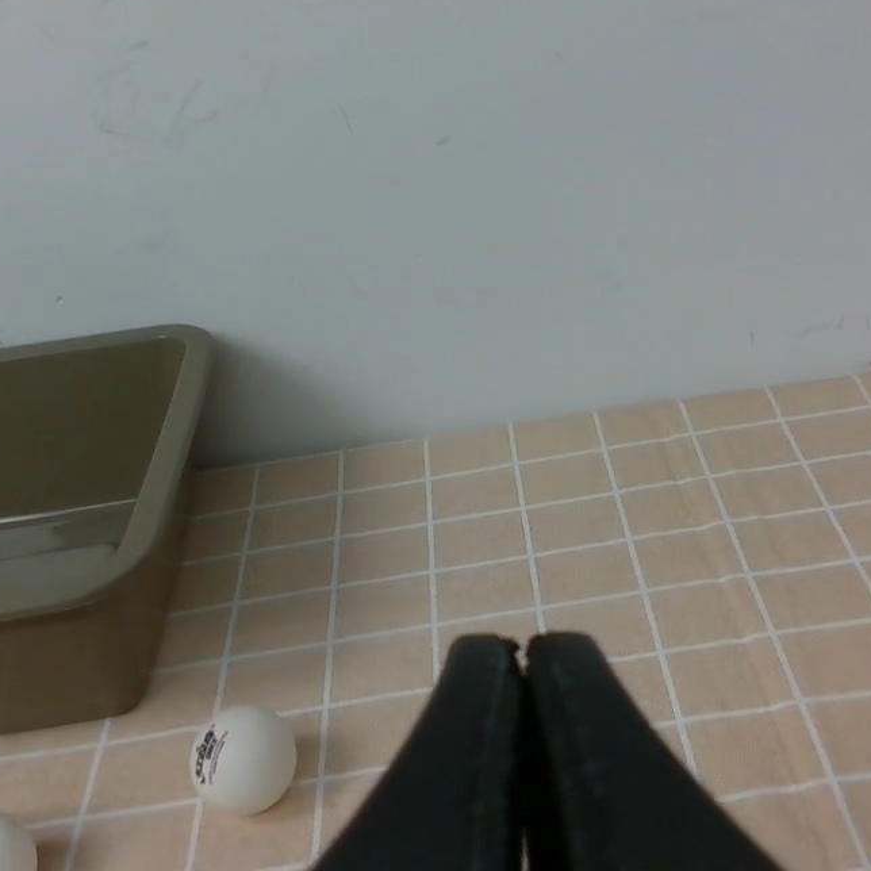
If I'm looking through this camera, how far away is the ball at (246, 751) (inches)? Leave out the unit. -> 18.1
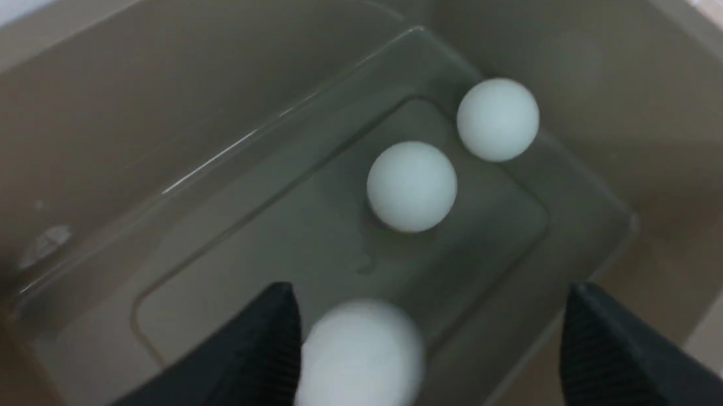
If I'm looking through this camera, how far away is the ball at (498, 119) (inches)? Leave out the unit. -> 11.1
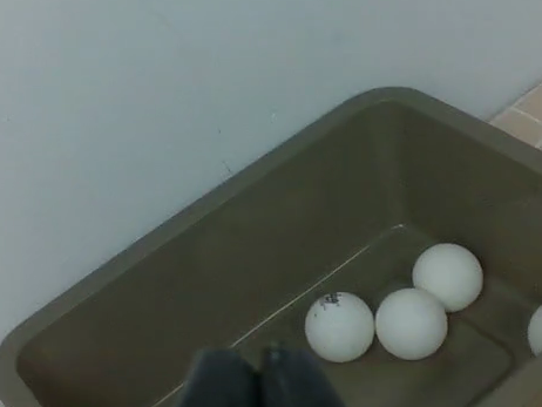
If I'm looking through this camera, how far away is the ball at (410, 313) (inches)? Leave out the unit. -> 23.2
